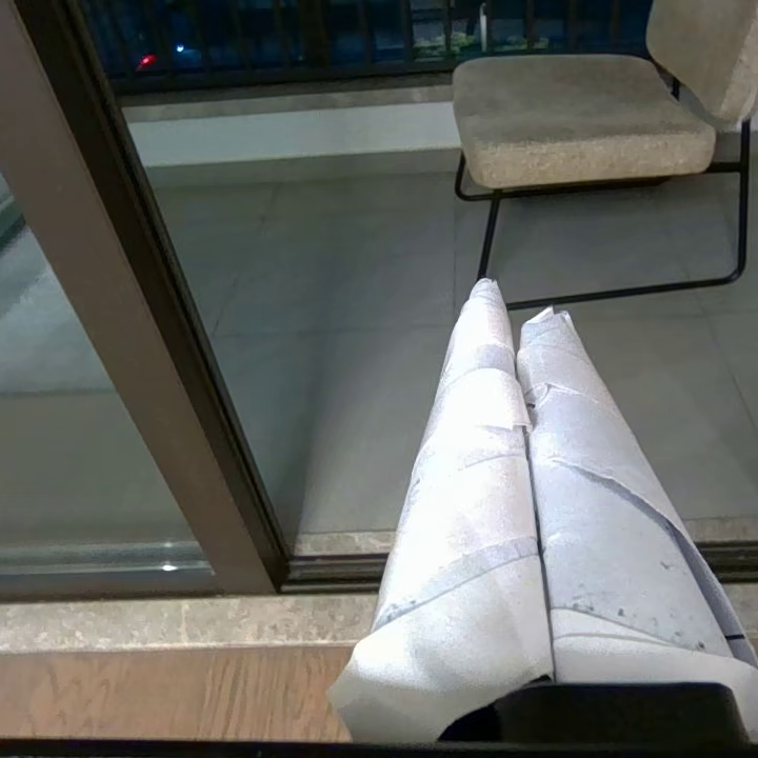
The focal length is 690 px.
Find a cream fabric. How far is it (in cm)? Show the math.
Position in the image: (567, 119)
Endpoints: (457, 125), (686, 108)
Apparent size = √((686 − 457)² + (125 − 108)²) = 230 px
Real size ≈ 52.3 cm
Depth = focal length × real size / apparent size = 690 × 52.3 / 230 = 156.9 cm
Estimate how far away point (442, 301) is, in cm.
171.7
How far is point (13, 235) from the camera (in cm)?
188.7
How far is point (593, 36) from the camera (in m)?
2.122
